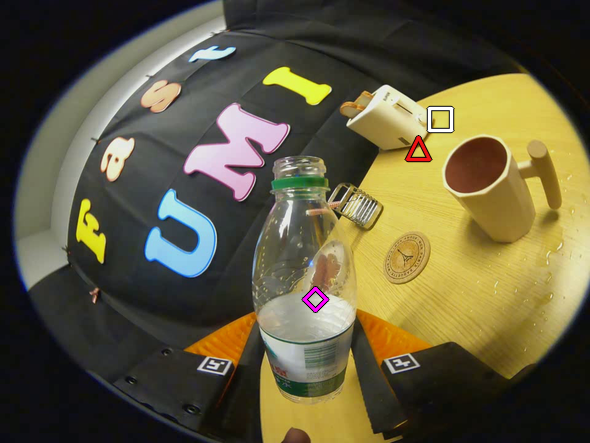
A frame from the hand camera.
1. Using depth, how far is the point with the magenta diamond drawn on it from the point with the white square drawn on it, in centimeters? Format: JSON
{"answer_cm": 65.5}
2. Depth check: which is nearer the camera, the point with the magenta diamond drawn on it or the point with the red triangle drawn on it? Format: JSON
{"answer": "point with the magenta diamond drawn on it"}
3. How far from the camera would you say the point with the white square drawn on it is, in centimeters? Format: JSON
{"answer_cm": 40.4}
